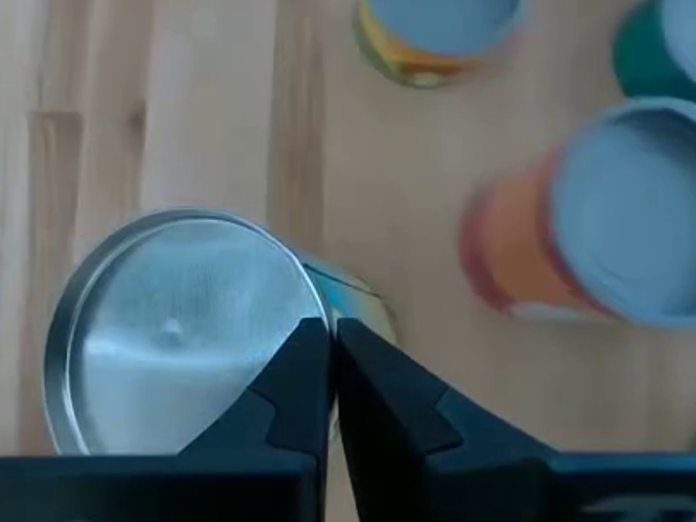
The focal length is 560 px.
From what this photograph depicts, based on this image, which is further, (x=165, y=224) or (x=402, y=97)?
(x=402, y=97)

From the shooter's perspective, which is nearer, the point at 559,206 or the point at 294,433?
the point at 294,433

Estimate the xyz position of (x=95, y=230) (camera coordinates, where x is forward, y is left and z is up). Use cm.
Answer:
(36.2, 17.3, 2.1)

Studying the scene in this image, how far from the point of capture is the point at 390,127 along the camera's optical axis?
24.6 centimetres

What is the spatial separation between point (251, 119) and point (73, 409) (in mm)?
293

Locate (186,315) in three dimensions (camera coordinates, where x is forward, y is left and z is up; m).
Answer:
(0.121, 0.036, -0.012)

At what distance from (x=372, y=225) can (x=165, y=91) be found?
219mm

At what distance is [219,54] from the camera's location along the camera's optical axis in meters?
0.38

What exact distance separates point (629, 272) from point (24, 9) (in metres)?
0.41

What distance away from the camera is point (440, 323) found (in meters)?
0.24

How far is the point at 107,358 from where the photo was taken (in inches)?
4.80

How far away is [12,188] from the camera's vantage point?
356mm

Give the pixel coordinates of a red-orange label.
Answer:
(519, 237)

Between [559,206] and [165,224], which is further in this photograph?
[559,206]

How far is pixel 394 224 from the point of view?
0.24 m

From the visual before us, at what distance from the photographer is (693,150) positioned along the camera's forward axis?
0.18m

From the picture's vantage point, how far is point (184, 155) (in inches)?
14.72

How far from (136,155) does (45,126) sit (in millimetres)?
68

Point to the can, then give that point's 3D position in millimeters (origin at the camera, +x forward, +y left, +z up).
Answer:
(174,345), at (121, 39, -19)
